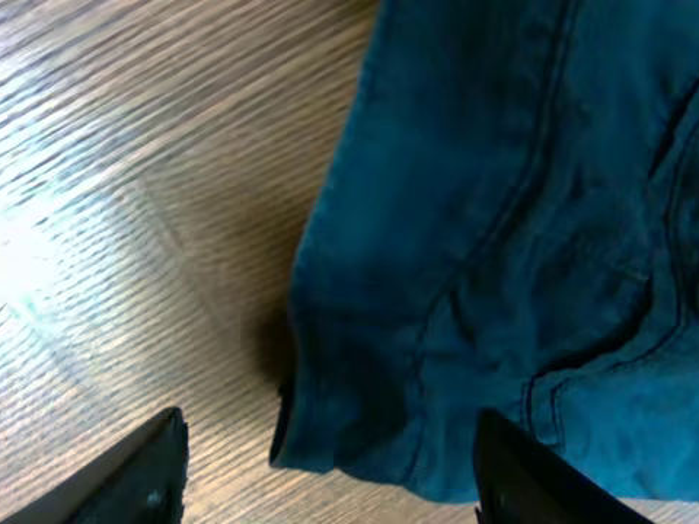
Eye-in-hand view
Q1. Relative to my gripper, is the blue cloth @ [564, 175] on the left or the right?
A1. right

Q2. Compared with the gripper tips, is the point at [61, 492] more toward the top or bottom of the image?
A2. bottom

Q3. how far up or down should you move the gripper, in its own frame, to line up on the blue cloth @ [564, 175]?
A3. up by 4.1 centimetres

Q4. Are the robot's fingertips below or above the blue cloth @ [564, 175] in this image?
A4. below

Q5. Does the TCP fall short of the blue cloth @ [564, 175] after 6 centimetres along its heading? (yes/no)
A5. no

